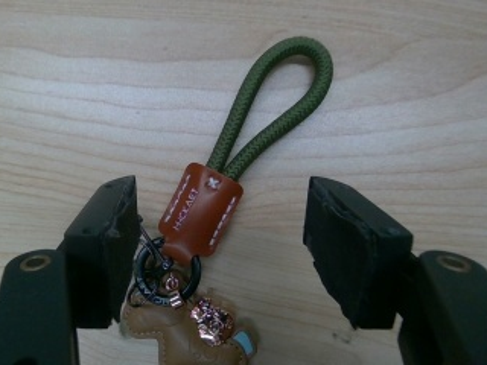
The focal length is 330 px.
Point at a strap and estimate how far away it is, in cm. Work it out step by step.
Position in the image: (297, 46)
Endpoints: (206, 164), (323, 48)
Span in the image = √((323 - 206)² + (164 - 48)²) = 165 px
Actual span ≈ 6.5 cm
Depth = focal length × actual span / span in the image = 330 × 6.5 / 165 = 13.0 cm
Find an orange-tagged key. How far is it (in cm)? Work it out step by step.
Position in the image: (201, 207)
Endpoints: (175, 259), (219, 172)
Span in the image = √((219 - 175)² + (259 - 172)²) = 97 px
Actual span ≈ 3.7 cm
Depth = focal length × actual span / span in the image = 330 × 3.7 / 97 = 12.6 cm
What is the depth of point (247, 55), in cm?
14.2
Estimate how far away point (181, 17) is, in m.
0.145
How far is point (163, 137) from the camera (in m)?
0.145
